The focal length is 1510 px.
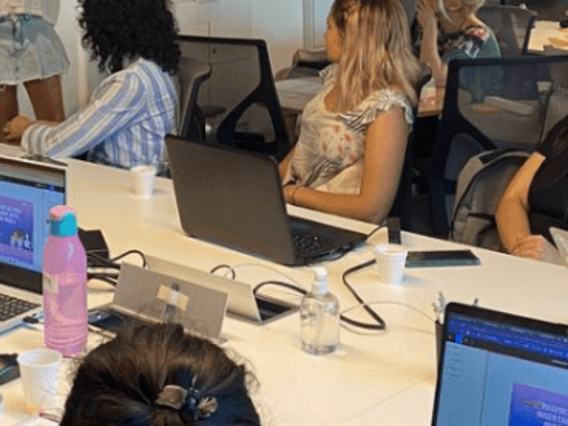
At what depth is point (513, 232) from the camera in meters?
4.00

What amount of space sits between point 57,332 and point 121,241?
837 millimetres

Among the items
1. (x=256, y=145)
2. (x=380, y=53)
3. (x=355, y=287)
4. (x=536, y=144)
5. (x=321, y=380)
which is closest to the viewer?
(x=321, y=380)

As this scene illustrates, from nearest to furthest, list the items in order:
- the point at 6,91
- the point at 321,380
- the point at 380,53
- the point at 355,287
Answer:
1. the point at 321,380
2. the point at 355,287
3. the point at 380,53
4. the point at 6,91

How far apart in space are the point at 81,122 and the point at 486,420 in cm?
266

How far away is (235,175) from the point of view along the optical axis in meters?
3.51

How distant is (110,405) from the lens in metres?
1.62

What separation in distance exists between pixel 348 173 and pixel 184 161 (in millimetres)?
810

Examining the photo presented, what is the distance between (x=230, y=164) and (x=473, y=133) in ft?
5.96

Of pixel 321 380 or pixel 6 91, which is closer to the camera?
pixel 321 380

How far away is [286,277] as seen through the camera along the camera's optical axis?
3.43 m

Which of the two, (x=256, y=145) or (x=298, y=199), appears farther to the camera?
(x=256, y=145)

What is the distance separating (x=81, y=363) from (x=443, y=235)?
144 inches

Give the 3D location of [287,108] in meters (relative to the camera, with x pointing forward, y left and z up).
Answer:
(6.38, -0.02, 0.44)

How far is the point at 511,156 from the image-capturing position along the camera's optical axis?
4.20 metres

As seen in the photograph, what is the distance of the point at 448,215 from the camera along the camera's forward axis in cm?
526

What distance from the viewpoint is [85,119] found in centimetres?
459

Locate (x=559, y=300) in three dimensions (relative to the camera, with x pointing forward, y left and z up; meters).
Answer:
(3.24, -0.58, -0.18)

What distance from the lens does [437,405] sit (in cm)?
220

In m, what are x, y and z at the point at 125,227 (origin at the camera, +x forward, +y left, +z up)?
(3.85, 0.40, -0.04)

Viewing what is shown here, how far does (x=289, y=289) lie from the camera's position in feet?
10.9

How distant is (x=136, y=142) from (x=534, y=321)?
8.91ft
